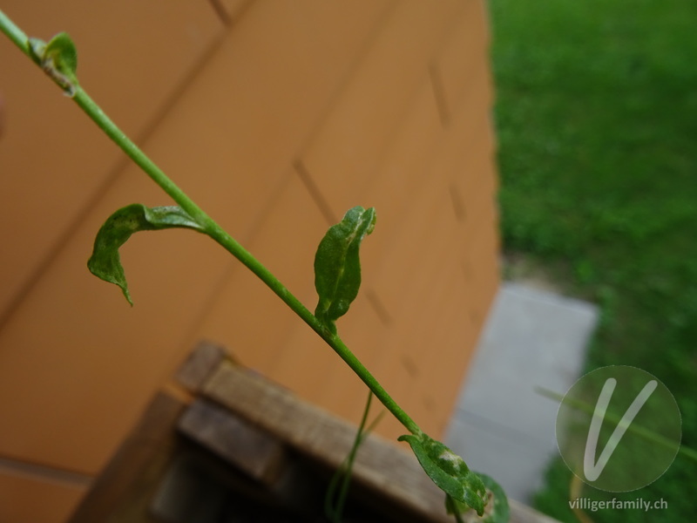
In this image, the depth of the wooden plank at 234,440 is roughly 0.814 m.
Of the concrete slab at 512,380 and the surface at 382,47, the one farther from the camera is the concrete slab at 512,380.
Looking at the surface at 12,97 and the surface at 140,242, the camera sits closer to the surface at 12,97.
The depth of the surface at 80,130 is 0.687 m.
